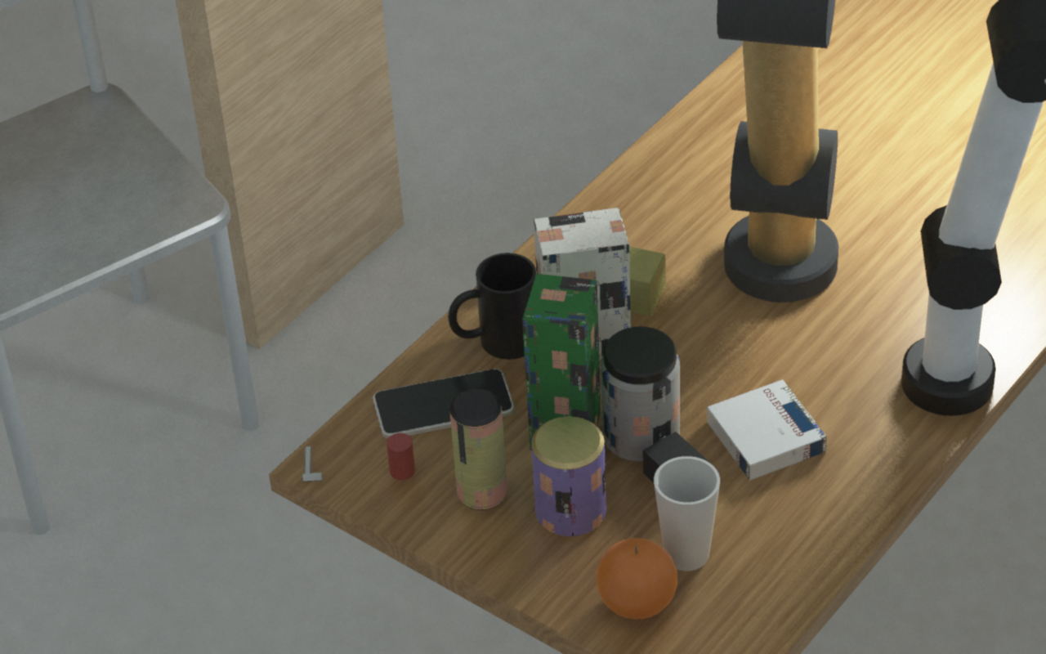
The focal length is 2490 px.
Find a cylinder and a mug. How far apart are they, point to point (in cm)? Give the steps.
Cylinder: pixel (400, 456), depth ≈ 262.3 cm
Mug: pixel (498, 304), depth ≈ 272.0 cm
Gap across the image ≈ 19.1 cm
Depth gap = 272.0 - 262.3 = 9.7 cm
Straight-line distance = sqrt(gap across the image^2 + depth gap^2) = sqrt(19.1^2 + 9.7^2) = 21.4 cm
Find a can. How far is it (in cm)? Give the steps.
Pixel: (569, 476)
Opposite edges: (567, 417), (570, 536)
Size in the image = sqrt((570 - 567)^2 + (536 - 417)^2) = 119 px
Real size ≈ 12.6 cm
Distance from the camera = focal length * real size / size in the image = 2490 * 12.6 / 119 = 263.6 cm
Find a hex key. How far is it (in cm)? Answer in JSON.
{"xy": [308, 467], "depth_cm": 265.7}
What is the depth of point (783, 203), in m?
2.740
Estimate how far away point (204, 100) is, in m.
3.846
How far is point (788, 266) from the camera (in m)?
2.816
